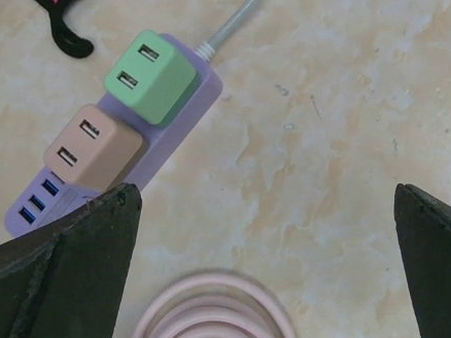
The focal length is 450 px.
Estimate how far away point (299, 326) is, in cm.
26.6
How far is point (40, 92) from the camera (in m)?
0.322
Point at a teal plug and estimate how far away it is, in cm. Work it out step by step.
Pixel: (150, 81)
Opposite edges: (131, 108), (177, 48)
Size in the image = √((177 - 131)² + (108 - 48)²) = 76 px
Real size ≈ 3.9 cm
Depth = focal length · real size / size in the image = 450 · 3.9 / 76 = 23.1 cm
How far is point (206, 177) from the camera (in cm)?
29.2
